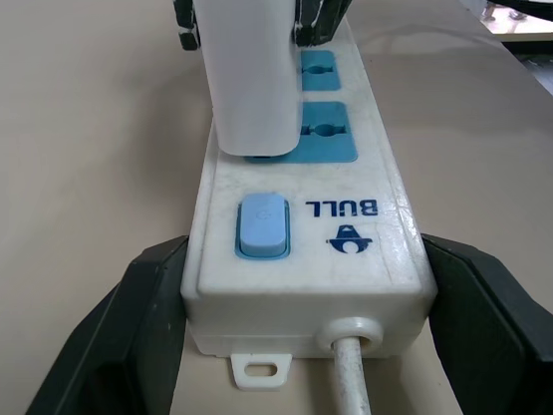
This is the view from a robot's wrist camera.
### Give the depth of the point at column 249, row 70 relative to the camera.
roughly 9.3 cm

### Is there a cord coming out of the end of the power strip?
Yes, a cord comes out of the near end.

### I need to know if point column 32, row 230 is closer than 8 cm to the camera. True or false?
false

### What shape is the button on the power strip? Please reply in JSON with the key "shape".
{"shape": "rounded rectangle"}

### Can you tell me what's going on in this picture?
A white power strip with blue sockets and a blue switch sits between dark gripper fingers on a pale surface, with a white object held above its sockets.

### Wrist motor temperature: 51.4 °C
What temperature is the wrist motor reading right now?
51.4 °C

